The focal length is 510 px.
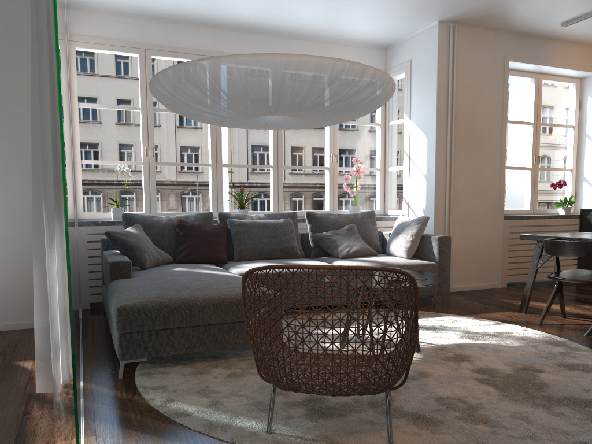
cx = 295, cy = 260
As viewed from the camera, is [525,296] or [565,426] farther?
[525,296]

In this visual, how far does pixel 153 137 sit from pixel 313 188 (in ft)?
164

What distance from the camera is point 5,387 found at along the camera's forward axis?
267 centimetres

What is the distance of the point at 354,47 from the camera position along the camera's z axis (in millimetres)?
5878

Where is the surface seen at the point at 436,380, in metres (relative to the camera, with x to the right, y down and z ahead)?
(0.74, 0.63, 2.70)

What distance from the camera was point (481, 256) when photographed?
5666 mm

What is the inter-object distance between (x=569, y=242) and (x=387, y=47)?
3441 millimetres

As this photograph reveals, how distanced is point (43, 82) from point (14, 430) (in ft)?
5.00

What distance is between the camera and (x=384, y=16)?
5.04 m

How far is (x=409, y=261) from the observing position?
15.4 feet

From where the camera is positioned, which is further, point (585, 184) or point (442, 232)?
point (585, 184)

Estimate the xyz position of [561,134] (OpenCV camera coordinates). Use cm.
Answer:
(2433, -1151, 4692)

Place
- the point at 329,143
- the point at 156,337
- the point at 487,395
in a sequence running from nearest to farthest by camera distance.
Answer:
the point at 487,395, the point at 156,337, the point at 329,143

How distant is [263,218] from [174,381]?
2.54 meters

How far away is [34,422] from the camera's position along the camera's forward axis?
2.22 m

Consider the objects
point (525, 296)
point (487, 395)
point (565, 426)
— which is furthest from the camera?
point (525, 296)

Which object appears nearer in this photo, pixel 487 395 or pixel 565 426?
pixel 565 426

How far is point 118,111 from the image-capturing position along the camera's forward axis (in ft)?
187

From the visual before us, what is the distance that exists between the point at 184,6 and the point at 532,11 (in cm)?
332

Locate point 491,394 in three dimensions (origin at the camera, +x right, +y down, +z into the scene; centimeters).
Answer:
(96, 66, 250)

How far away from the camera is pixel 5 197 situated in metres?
3.83

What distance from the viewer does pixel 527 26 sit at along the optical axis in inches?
210

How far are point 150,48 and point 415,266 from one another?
10.9ft
